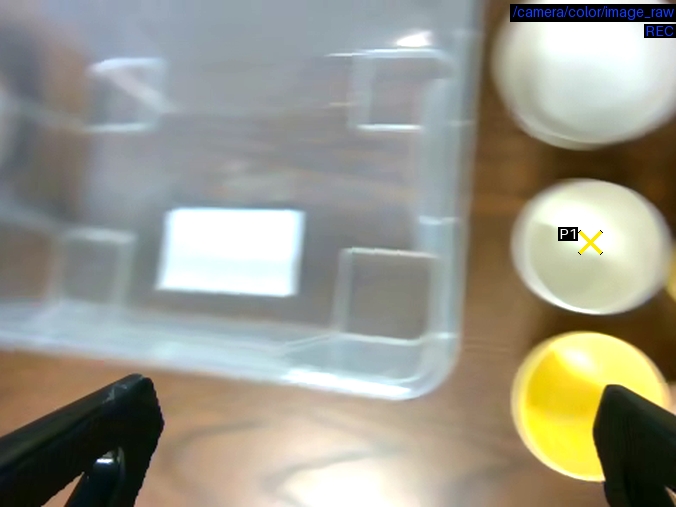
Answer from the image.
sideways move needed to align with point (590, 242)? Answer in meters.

right by 0.157

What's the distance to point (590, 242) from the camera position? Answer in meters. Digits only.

0.327

